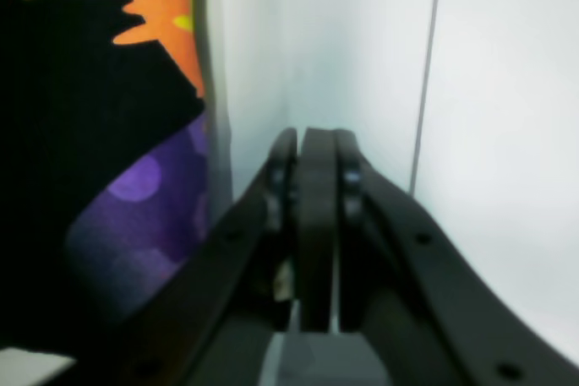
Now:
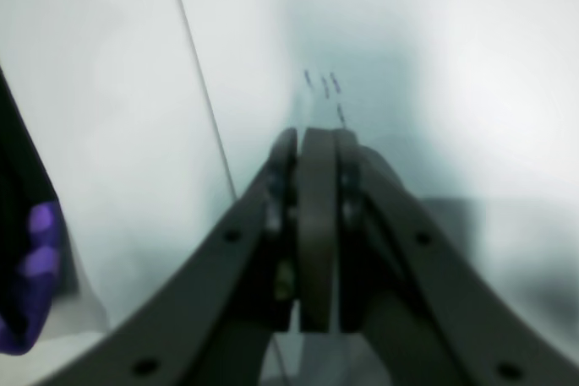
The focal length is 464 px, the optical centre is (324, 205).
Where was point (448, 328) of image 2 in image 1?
on the gripper
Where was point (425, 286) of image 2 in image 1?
on the gripper
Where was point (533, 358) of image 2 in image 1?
on the gripper
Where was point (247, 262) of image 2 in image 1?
on the gripper
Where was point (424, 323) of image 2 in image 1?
on the gripper
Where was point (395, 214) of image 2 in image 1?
on the gripper
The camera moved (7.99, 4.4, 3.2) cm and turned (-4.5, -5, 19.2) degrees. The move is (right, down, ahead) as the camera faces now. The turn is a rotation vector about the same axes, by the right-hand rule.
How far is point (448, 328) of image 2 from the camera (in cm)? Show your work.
Match in image 1: it moves with the camera, so can't triangulate
Depth by eye: about 6.4 cm
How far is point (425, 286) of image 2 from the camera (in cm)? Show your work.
Match in image 1: it moves with the camera, so can't triangulate
Depth by eye: about 7.2 cm
